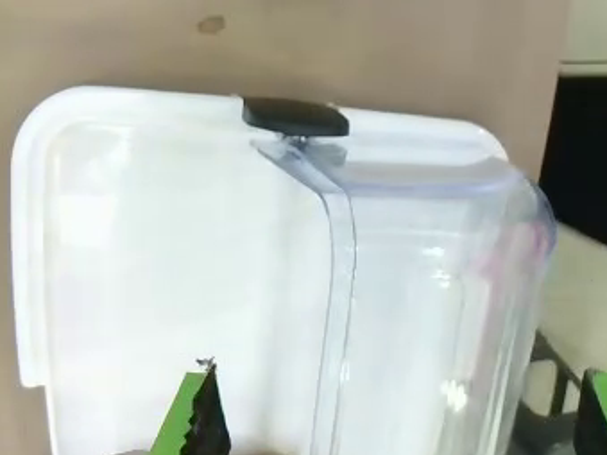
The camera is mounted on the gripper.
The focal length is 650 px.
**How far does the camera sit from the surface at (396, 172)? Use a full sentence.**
From the viewpoint of this photo, the surface at (396, 172) is 396 mm away.

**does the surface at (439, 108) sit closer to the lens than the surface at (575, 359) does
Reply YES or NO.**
YES

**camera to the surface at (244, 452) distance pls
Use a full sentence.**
From the viewpoint of this photo, the surface at (244, 452) is 440 mm away.

